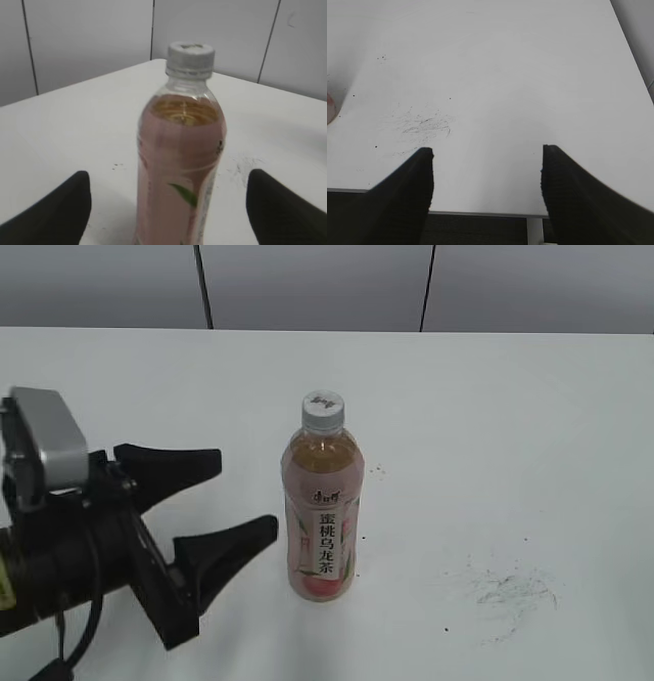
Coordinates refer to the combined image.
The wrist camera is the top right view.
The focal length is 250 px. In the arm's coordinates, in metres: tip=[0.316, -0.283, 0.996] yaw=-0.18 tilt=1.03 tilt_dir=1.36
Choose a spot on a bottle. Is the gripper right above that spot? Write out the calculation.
Bottle: at (329, 108)
Spot straight below the gripper: (480, 240)
Error right in the picture ≈ -0.238 m
Error up in the picture ≈ 0.191 m
Picture right, in the arm's axes = (cos(yaw), sin(yaw)) = (cos(-0.18), sin(-0.18)) = (0.984, -0.179)
Picture up, in the arm's axes = (-sin(yaw), cos(yaw)) = (0.179, 0.984)
Move = error right × picture right + error up × picture up = -0.238 × (0.984, -0.179) + 0.191 × (0.179, 0.984) = (-0.200, 0.231) m
New position = tip + move = (0.316, -0.283) + (-0.200, 0.231) = (0.116, -0.052) m
Length of the move = √((-0.200)² + 0.231²) = 0.306 m
Lined up (within 0.02 m)? 0.306 ≥ 0.02, so no
